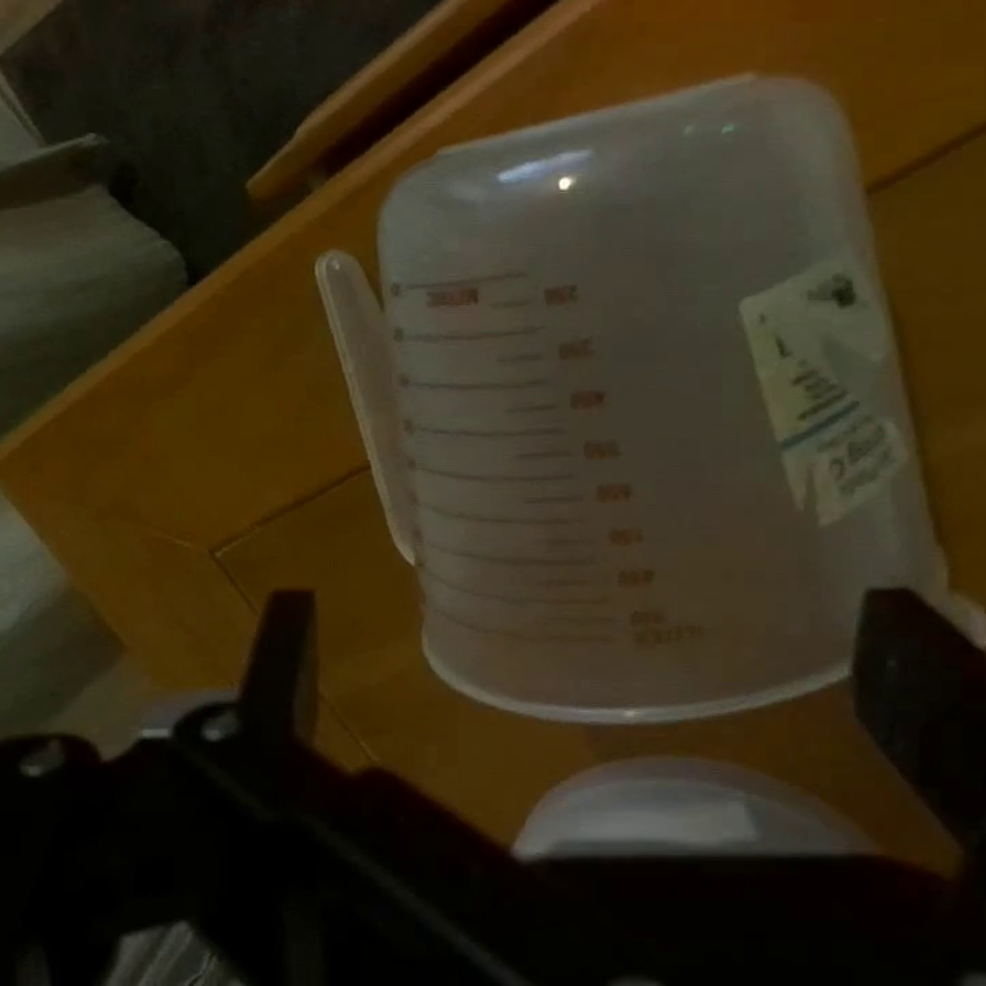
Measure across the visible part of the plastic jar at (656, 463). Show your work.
Physical size: about 12.8 cm
Edges: (559, 120), (727, 714)
Size in pixels = sqrt((727 - 559)^2 + (714 - 120)^2) = 617 px
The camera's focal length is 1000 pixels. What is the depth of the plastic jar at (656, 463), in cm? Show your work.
Distance from the camera = focal length * physical size / size in pixels = 1000 * 12.8 / 617 = 20.7 cm
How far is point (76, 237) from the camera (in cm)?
122.8
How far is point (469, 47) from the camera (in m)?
0.404
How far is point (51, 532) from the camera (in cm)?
44.6
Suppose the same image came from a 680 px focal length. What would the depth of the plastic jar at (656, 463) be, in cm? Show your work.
Distance from the camera = focal length * physical size / size in pixels = 680 * 12.8 / 617 = 14.1 cm
